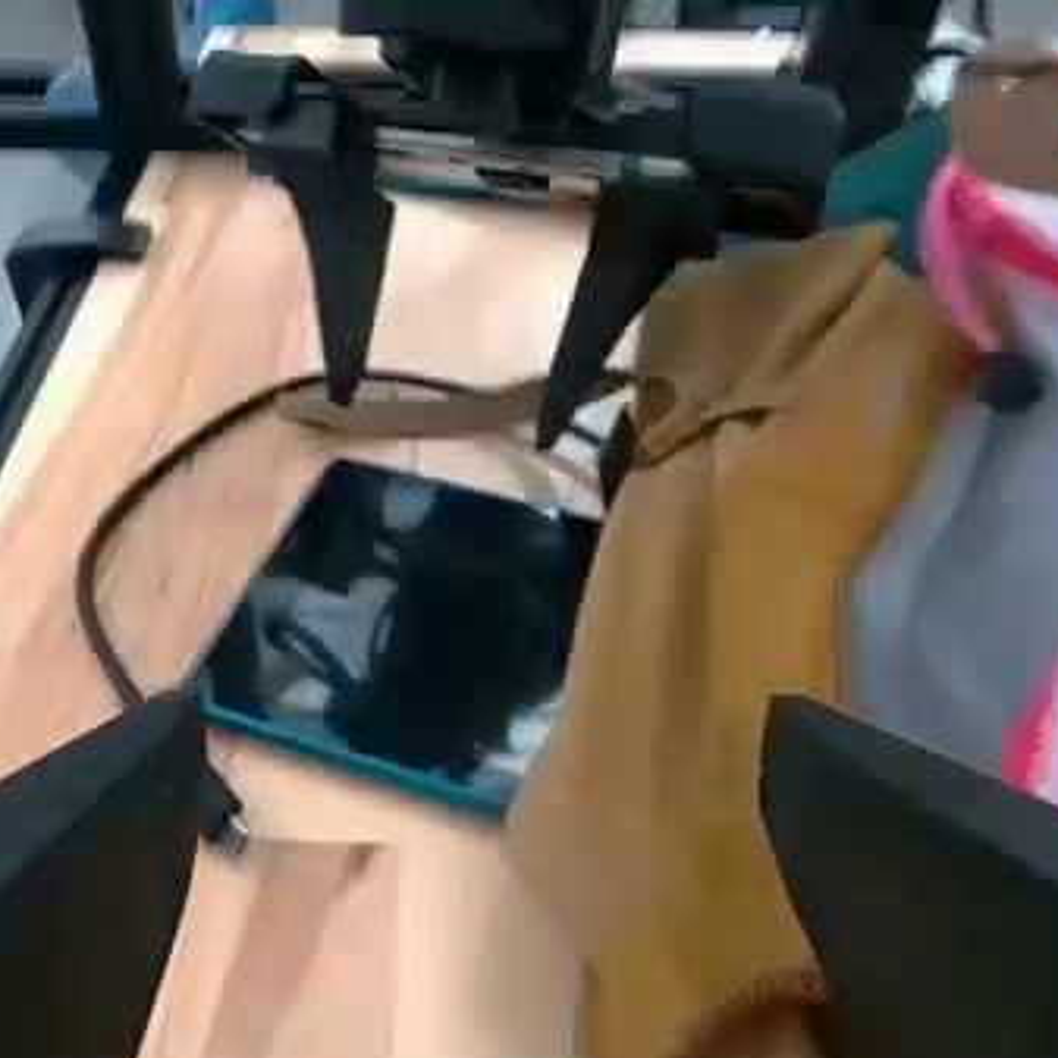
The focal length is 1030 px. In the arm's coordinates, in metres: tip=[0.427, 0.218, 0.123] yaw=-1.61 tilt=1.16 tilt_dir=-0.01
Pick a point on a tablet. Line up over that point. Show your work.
Tablet: at (415, 629)
Spot straight below the gripper: below the picture
Error right in the picture ≈ -0.012 m
Error up in the picture ≈ 0.134 m
Picture right, in the arm's axes = (cos(yaw), sin(yaw)) = (cos(-1.61), sin(-1.61)) = (-0.039, -0.999)
Picture up, in the arm's axes = (-sin(yaw), cos(yaw)) = (0.999, -0.039)
Move = error right × picture right + error up × picture up = -0.012 × (-0.039, -0.999) + 0.134 × (0.999, -0.039) = (0.134, 0.007) m
New position = tip + move = (0.427, 0.218) + (0.134, 0.007) = (0.561, 0.225) m
Distance to move = √(0.134² + 0.007²) = 0.134 m
Lined up to begin with (within 0.02 m)? 0.134 ≥ 0.02, so no
